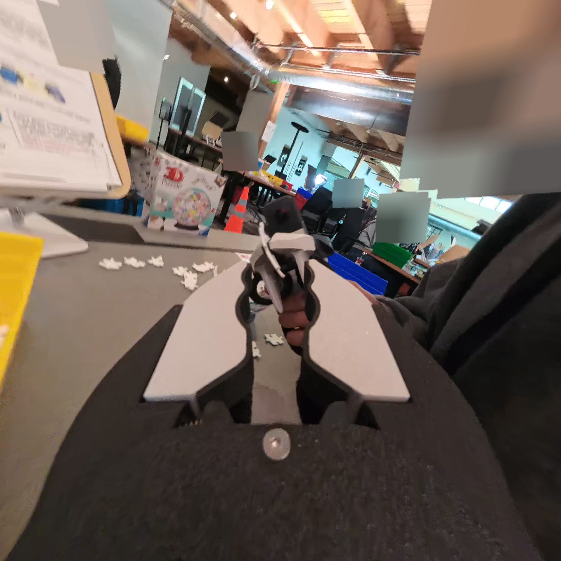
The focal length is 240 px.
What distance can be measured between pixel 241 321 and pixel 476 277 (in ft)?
1.048

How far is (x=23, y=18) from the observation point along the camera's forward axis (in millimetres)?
308

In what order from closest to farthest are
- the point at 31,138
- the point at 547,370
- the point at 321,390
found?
the point at 321,390 → the point at 547,370 → the point at 31,138

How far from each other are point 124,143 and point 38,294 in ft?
8.144

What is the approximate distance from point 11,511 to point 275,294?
0.236 m

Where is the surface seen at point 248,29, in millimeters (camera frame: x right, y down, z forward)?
(-682, -5314, 4975)

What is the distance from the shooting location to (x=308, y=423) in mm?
320

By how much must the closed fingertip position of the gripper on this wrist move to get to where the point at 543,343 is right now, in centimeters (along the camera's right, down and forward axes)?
(22.2, 6.2, 5.4)

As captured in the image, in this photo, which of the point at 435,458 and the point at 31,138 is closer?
the point at 435,458

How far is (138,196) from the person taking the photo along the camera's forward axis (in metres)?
1.931

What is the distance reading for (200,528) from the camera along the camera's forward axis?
0.127 ft

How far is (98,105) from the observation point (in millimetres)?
404

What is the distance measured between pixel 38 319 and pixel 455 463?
16.05 inches

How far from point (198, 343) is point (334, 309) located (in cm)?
5.0

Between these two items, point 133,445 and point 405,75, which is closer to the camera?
point 133,445

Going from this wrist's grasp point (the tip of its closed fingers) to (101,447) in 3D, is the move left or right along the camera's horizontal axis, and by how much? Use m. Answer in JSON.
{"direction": "left", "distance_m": 0.038}

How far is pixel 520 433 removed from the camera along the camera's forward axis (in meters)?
0.192

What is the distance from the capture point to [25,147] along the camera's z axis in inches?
11.95

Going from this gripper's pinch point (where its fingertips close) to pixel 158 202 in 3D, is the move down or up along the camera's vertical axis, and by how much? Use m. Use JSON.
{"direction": "up", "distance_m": 0.195}

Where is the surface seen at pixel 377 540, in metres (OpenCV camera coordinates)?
(0.015, 0.042, 0.038)

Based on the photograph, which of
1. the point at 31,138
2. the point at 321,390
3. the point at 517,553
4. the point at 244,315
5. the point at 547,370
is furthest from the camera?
the point at 31,138

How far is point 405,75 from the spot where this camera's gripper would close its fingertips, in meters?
5.296

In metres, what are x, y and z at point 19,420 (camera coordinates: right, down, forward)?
(-0.224, 0.120, 0.201)

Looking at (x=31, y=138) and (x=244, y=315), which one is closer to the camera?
(x=244, y=315)

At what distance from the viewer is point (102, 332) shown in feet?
1.008

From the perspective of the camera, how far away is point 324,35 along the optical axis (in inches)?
163.90

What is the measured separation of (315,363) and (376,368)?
1.8cm
